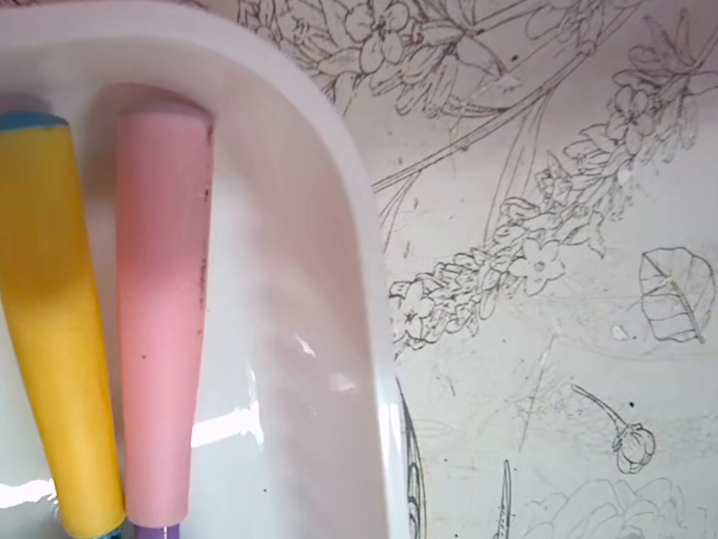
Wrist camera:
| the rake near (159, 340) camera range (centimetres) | 15.0 |
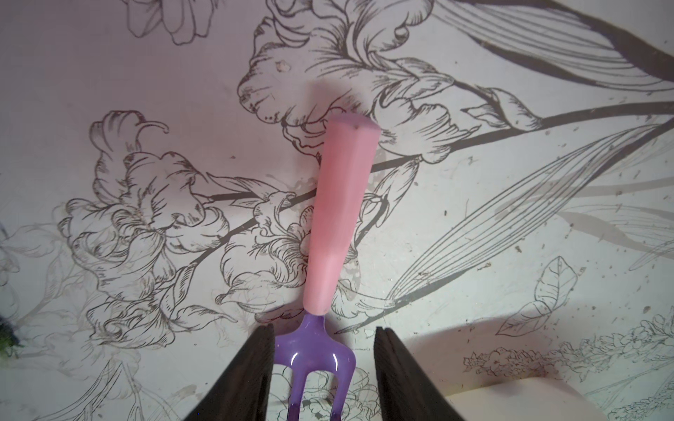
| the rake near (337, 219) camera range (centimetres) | 11.6 |
